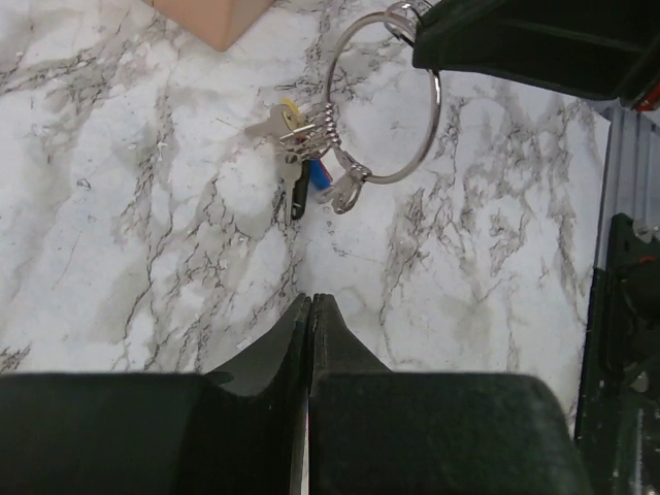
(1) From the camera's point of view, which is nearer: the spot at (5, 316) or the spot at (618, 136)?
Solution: the spot at (5, 316)
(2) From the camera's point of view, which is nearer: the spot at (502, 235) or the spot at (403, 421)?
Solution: the spot at (403, 421)
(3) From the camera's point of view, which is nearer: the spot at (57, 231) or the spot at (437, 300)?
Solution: the spot at (57, 231)
